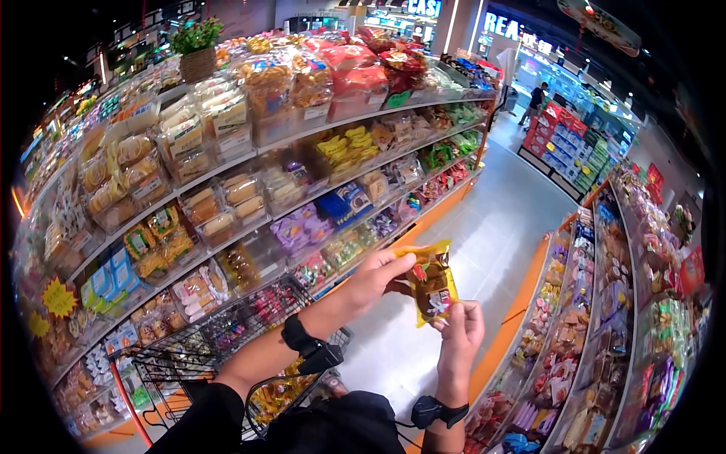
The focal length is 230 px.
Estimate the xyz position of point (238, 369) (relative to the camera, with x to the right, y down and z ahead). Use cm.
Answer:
(-18.9, 20.9, 26.6)

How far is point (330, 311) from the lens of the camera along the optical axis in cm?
29.5

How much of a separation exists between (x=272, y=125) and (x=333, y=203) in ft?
1.637

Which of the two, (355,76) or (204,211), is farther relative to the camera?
(355,76)

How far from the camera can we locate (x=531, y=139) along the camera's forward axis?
382.1cm

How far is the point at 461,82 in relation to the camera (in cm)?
112.1

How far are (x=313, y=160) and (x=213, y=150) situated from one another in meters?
0.486

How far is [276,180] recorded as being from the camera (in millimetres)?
767

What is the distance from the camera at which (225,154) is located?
18.86 inches

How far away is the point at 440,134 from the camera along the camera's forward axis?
1.278m

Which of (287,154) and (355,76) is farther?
(287,154)

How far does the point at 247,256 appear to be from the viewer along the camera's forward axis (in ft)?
3.233

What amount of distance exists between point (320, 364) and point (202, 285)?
2.430ft

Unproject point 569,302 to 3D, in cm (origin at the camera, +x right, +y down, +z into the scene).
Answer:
(115.4, 39.8, 87.1)

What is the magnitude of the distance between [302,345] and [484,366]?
151.2 centimetres

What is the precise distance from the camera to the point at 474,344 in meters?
0.263

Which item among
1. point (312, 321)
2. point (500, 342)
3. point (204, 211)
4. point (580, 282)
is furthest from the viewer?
point (500, 342)

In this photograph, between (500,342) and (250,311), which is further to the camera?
(500,342)

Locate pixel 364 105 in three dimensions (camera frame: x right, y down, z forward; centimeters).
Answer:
(0.2, -42.6, 71.1)

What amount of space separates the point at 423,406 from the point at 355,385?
1.158 metres

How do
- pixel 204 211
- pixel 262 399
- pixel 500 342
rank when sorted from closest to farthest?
1. pixel 204 211
2. pixel 262 399
3. pixel 500 342

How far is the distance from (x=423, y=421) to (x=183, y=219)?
0.815 m

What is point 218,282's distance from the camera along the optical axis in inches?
28.63
